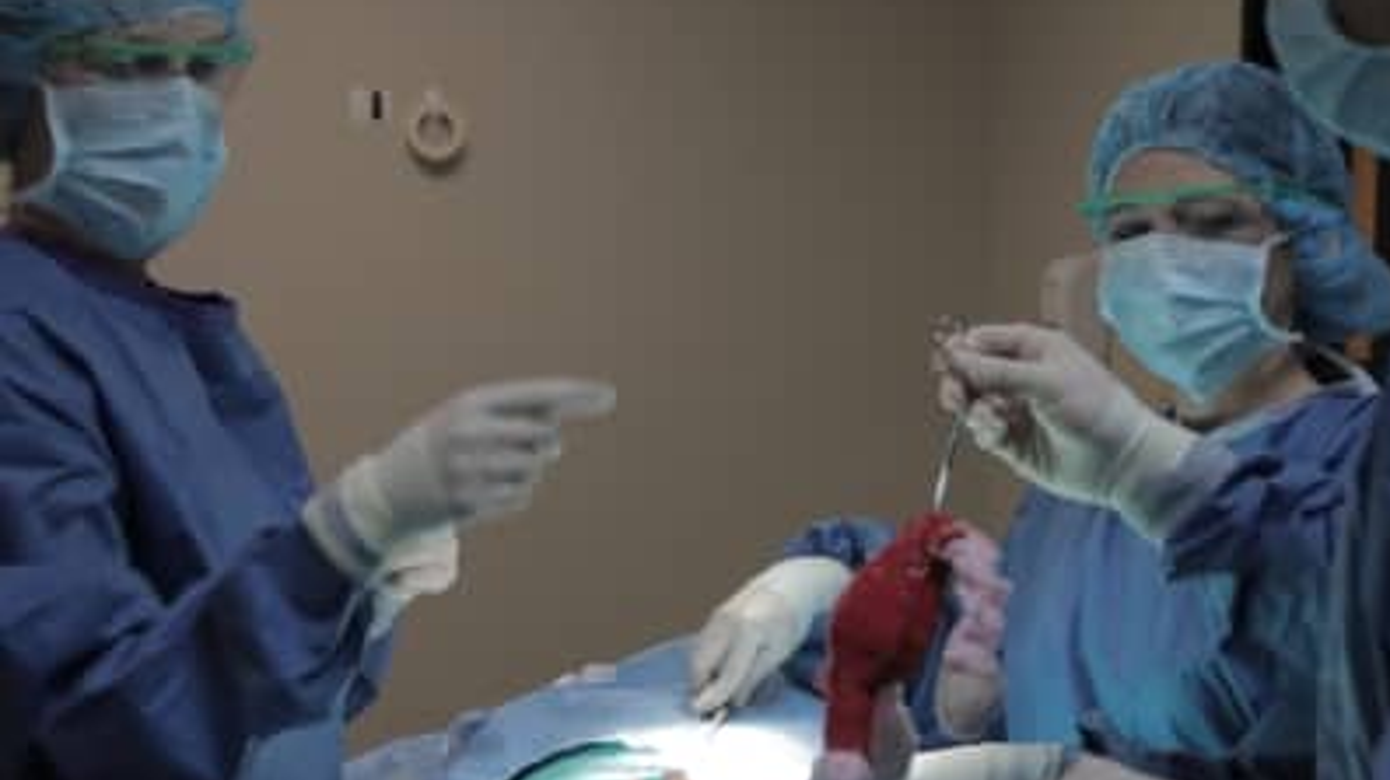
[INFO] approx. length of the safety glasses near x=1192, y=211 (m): 0.16
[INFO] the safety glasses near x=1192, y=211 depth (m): 1.77
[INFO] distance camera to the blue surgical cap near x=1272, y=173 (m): 1.77
